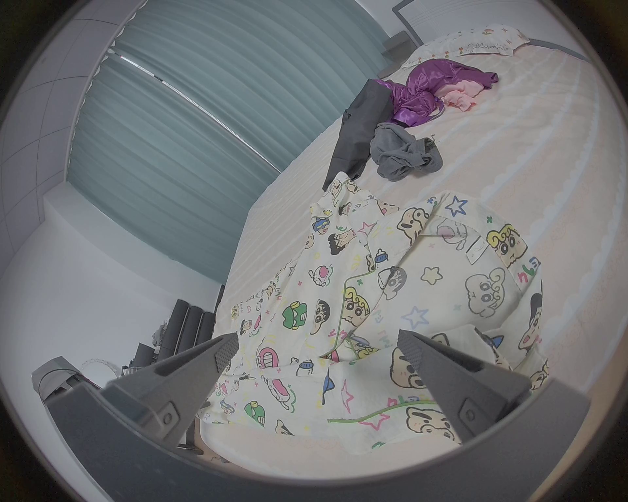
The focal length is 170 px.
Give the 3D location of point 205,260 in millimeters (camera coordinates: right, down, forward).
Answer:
(-1369, 120, 1927)

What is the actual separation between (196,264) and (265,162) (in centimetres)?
155.9

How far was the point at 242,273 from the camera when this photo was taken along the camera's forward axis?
62.5 centimetres

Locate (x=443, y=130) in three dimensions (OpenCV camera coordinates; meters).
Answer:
(0.259, -0.240, 0.238)

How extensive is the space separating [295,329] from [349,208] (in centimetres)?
22.4

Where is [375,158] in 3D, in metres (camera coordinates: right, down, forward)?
(0.125, -0.187, 0.302)

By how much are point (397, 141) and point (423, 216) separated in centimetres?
19.9

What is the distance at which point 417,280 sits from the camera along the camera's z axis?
167 mm

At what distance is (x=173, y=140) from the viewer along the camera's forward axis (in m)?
1.036

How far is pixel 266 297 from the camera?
37.5 cm

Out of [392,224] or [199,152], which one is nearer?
[392,224]

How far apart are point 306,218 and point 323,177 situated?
0.185 metres

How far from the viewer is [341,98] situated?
3.553 ft

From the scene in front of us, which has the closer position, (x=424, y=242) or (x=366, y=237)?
(x=424, y=242)

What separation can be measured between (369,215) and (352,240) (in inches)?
2.07

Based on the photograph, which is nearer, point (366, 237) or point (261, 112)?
point (366, 237)

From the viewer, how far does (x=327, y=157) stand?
625 mm

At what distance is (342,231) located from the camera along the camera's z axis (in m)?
0.303

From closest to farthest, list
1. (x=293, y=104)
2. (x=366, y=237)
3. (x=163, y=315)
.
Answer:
1. (x=366, y=237)
2. (x=293, y=104)
3. (x=163, y=315)

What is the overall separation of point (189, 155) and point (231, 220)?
761 mm

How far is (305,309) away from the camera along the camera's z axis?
10.80 inches

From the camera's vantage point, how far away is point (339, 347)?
0.185 meters

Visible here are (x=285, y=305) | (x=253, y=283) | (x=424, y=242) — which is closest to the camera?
(x=424, y=242)
